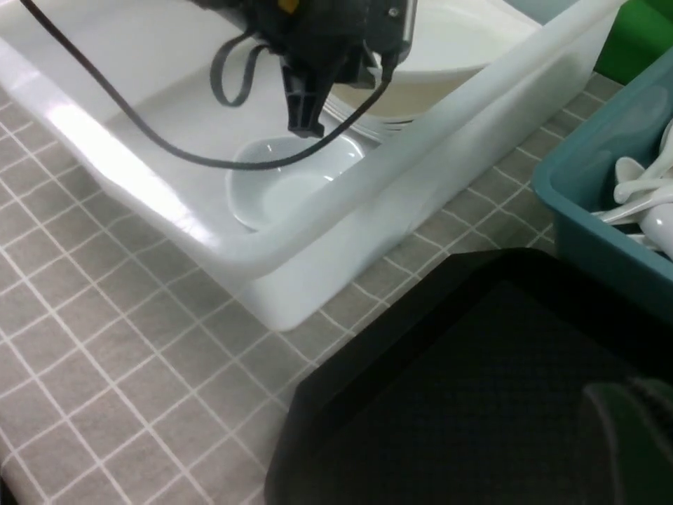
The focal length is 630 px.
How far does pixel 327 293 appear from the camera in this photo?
51.9 centimetres

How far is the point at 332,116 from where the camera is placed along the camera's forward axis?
0.66 metres

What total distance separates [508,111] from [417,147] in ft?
0.51

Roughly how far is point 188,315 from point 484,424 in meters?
0.25

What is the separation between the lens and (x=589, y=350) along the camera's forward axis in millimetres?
483

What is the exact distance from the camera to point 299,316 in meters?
0.51

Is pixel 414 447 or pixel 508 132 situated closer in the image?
pixel 414 447

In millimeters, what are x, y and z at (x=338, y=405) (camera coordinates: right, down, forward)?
(1, 108, 448)

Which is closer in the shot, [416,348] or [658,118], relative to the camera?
[416,348]

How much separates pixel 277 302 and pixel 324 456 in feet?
0.37

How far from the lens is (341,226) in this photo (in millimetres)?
453

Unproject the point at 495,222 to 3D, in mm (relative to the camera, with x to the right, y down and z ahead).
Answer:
(147, -28, 577)

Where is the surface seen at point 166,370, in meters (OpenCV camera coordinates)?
(-0.130, 0.091, 0.502)

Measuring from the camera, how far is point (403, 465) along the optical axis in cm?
43.8

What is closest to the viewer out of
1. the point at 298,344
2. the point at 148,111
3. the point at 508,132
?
the point at 298,344

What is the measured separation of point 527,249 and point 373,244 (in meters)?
0.14

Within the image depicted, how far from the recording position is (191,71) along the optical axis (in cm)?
73.4

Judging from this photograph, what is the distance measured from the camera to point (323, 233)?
16.19 inches

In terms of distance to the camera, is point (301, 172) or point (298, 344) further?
point (301, 172)

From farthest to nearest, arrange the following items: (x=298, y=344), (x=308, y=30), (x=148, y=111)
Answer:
(x=148, y=111), (x=298, y=344), (x=308, y=30)

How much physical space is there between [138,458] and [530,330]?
1.007ft

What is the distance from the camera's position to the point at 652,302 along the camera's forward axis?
47.7 cm

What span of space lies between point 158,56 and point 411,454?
0.51 metres
